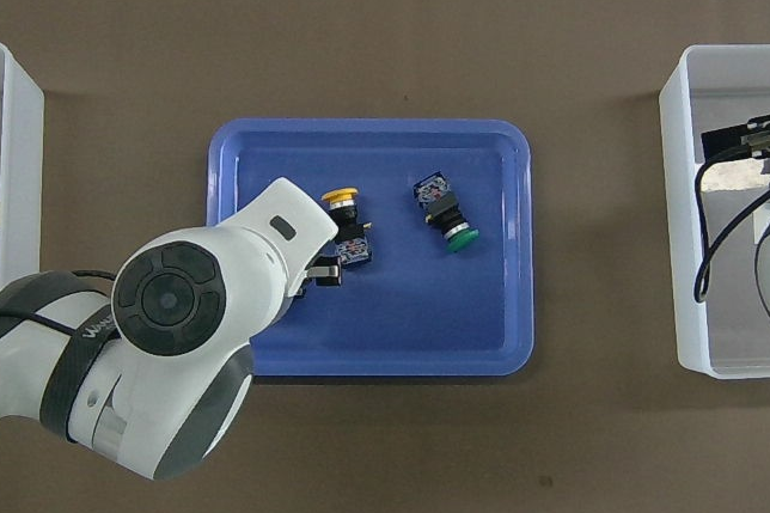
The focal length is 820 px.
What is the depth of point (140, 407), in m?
0.53
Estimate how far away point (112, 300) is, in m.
0.50
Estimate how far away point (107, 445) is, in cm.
54.6
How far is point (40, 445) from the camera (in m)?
0.84
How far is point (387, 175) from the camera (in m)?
0.89
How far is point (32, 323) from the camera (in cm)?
53.9
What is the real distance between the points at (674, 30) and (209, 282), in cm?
65.5
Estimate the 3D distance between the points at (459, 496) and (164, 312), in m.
0.46
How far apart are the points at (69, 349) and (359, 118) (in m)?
0.43
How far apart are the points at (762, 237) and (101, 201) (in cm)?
68.5
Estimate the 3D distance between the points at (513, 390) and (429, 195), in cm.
22.3
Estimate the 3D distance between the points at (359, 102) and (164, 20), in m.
0.24
